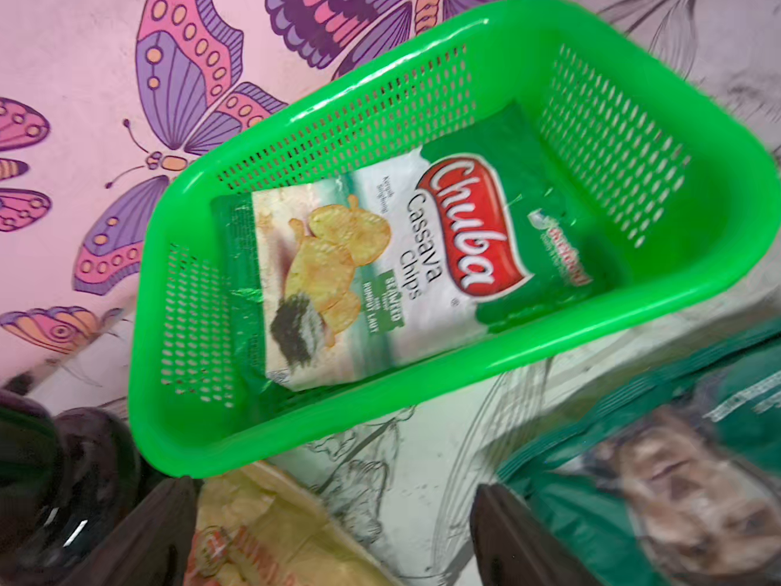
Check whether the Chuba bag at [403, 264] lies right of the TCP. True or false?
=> true
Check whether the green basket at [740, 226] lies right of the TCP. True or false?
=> true
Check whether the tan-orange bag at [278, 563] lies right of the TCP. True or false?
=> false
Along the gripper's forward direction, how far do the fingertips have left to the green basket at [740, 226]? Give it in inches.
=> 3.9 inches
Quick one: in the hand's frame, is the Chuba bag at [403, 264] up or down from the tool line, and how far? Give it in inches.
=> down 1.6 inches
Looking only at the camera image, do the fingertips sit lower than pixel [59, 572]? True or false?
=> false
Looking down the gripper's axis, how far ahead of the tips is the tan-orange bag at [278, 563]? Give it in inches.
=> 3.4 inches
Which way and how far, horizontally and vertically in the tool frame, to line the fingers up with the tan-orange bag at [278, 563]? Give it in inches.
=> left 1.4 inches, then down 7.0 inches
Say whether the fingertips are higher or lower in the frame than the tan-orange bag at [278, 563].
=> higher
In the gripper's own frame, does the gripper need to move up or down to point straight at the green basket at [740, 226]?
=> up
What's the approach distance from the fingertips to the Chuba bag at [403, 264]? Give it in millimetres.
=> 214 millimetres
